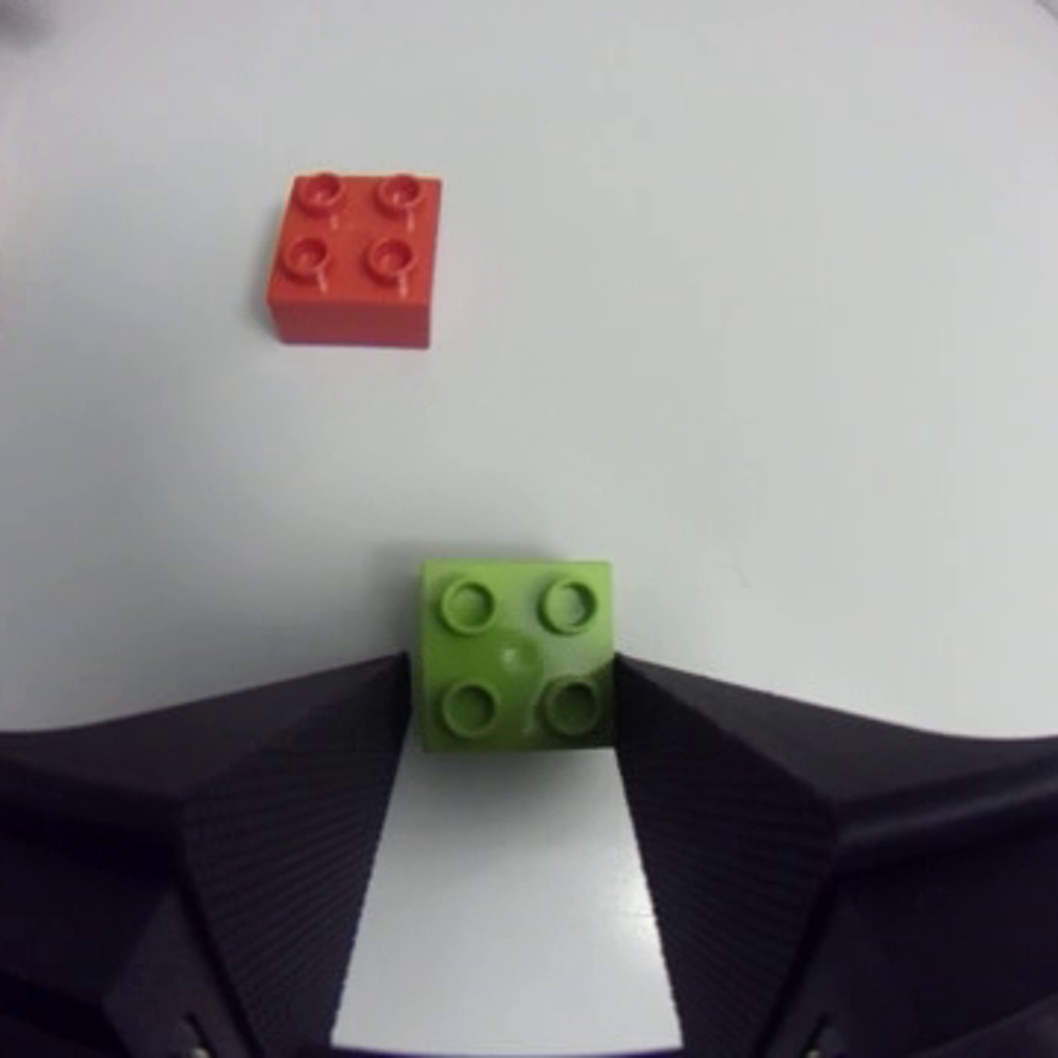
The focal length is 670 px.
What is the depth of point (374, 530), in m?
0.124
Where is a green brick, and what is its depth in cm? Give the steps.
Location: (518, 653)
Opposite edges: (412, 655), (612, 655)
Apparent size = 612 − 412 = 200 px
Physical size ≈ 3.0 cm
Distance from the camera = focal length × physical size / apparent size = 670 × 3.0 / 200 = 10.1 cm
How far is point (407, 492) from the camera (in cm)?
12.7
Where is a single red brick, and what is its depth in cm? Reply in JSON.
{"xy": [357, 251], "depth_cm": 11.8}
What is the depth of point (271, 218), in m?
0.139
